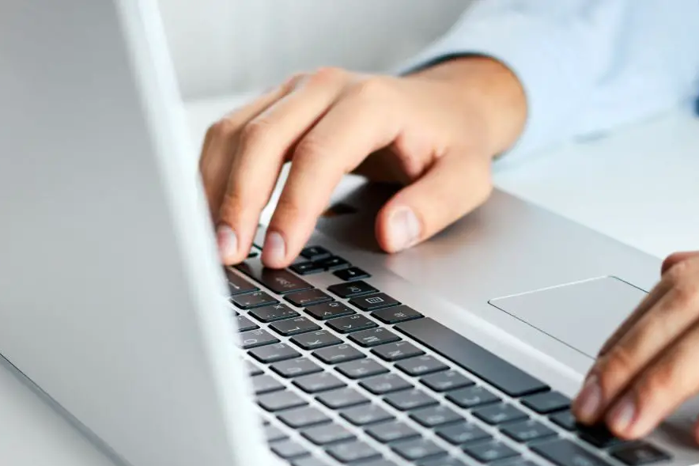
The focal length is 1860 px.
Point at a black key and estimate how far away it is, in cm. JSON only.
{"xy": [472, 357], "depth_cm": 96.2}
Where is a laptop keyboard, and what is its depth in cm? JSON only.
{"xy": [400, 398], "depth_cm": 91.0}
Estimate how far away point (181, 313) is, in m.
0.740
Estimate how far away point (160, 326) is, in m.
0.758
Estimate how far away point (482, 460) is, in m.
0.848
